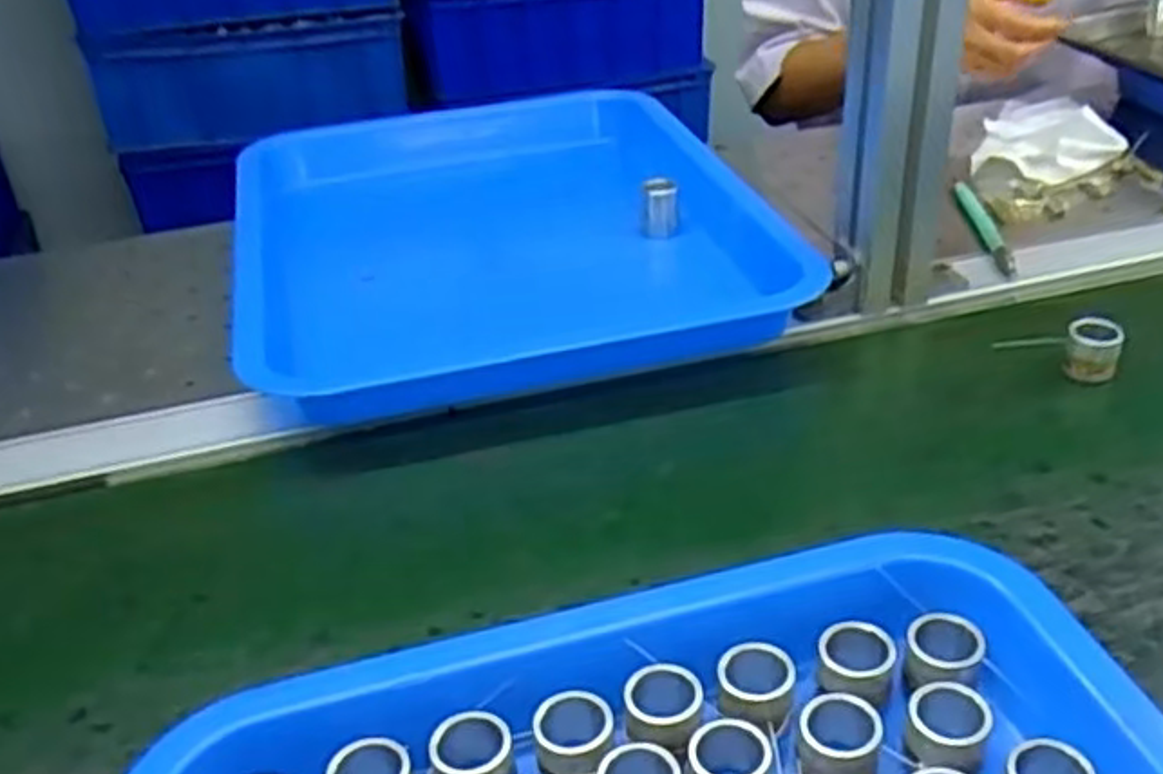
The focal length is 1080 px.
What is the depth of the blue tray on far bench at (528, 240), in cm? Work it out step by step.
Edge pixels: (228, 349), (828, 258)
True span across the view ≈ 38.0 cm
Apparent span = √((828 − 228)² + (349 − 258)²) = 607 px
Distance = focal length × true span ÷ apparent span = 1080 × 38.0 ÷ 607 = 67.6 cm
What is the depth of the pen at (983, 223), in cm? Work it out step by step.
Edge pixels: (956, 181), (1014, 277)
True span across the view ≈ 6.9 cm
Apparent span = √((1014 − 956)² + (277 − 181)²) = 112 px
Distance = focal length × true span ÷ apparent span = 1080 × 6.9 ÷ 112 = 66.5 cm
